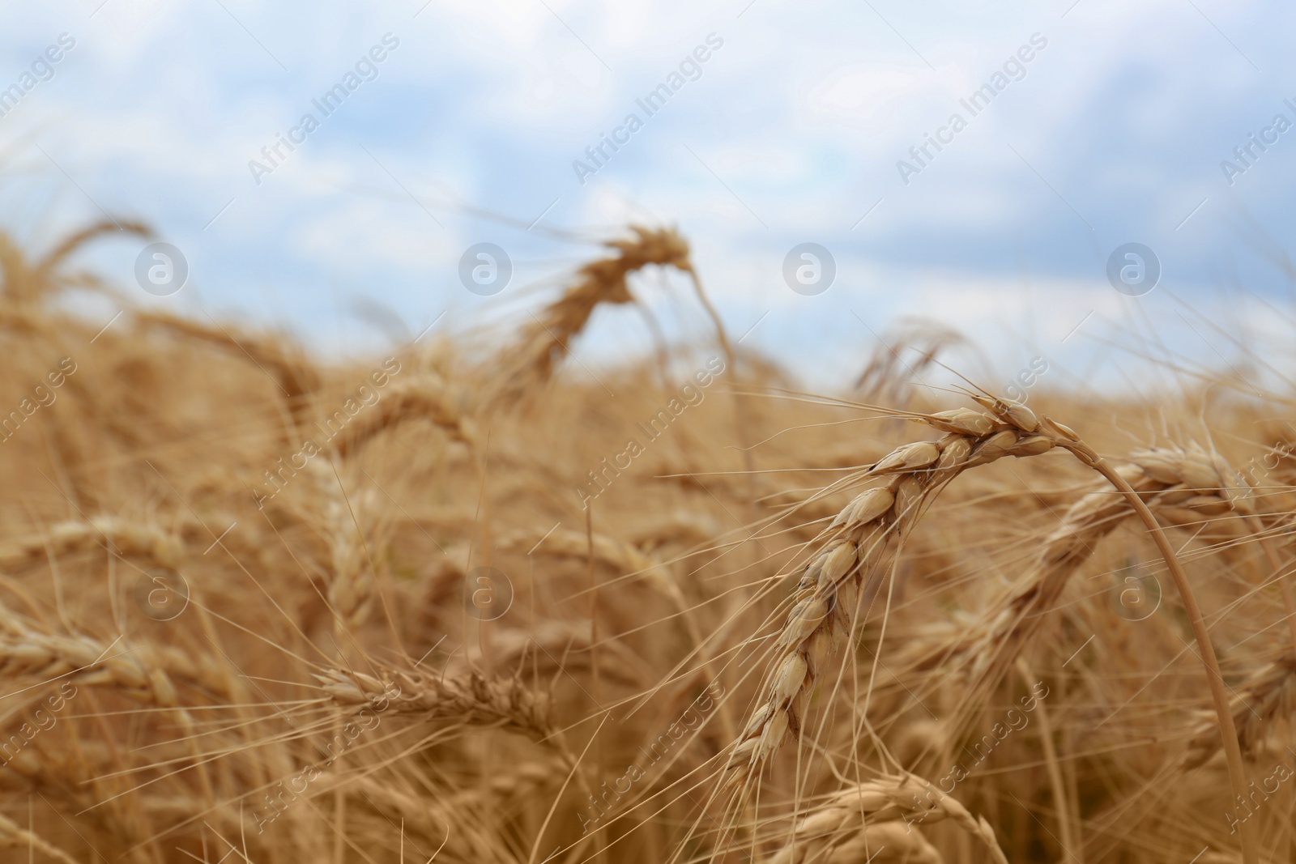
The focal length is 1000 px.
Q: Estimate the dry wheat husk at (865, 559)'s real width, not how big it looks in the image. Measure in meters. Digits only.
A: 0.011
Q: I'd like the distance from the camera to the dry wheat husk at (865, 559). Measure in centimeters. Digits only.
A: 18.0
